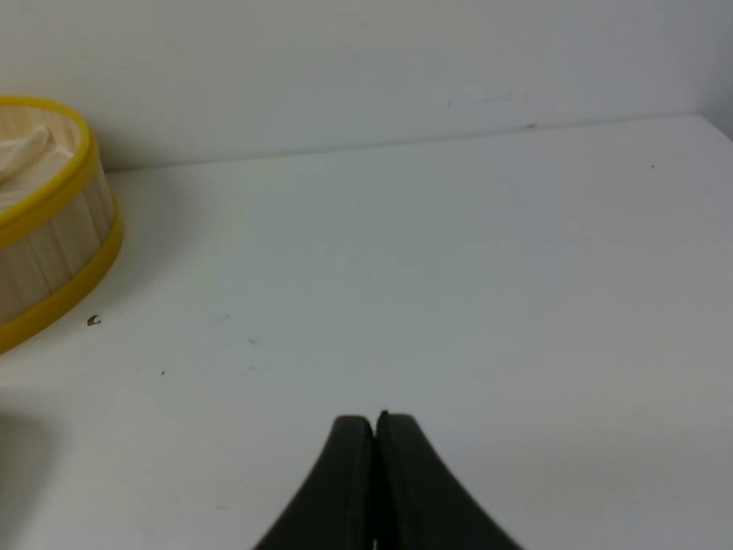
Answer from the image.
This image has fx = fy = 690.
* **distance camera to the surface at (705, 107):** 583mm
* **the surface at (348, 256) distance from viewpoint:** 450mm
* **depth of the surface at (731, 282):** 399mm
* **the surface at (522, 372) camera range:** 352mm
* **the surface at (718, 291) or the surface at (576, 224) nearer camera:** the surface at (718, 291)
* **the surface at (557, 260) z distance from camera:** 428mm
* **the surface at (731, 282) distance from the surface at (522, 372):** 143mm
